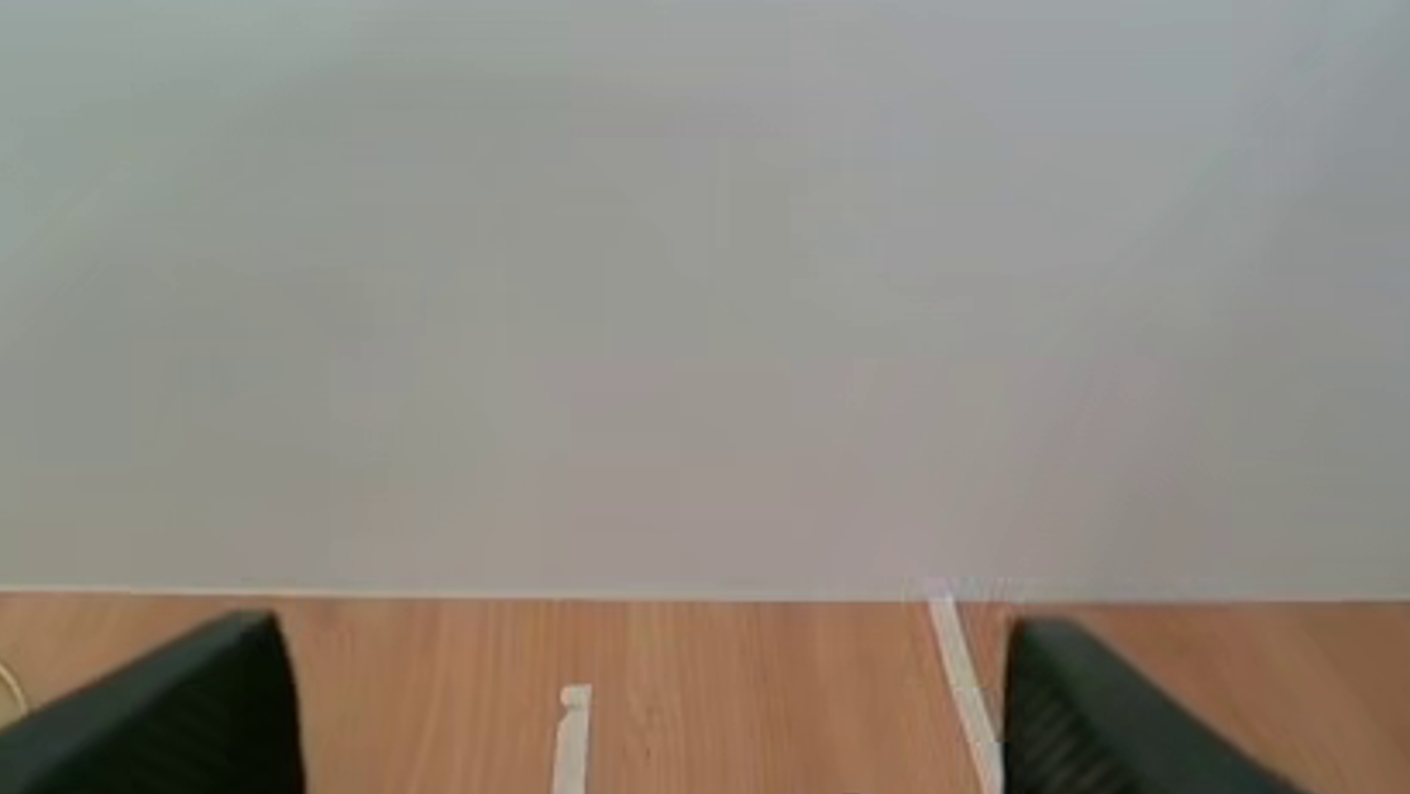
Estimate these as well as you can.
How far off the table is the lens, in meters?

0.379 metres

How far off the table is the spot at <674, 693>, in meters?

0.000 metres

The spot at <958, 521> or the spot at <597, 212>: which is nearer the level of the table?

the spot at <958, 521>

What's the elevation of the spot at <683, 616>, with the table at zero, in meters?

0.000 metres

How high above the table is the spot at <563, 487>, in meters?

0.058 metres

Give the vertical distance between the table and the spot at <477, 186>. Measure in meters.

0.194 metres

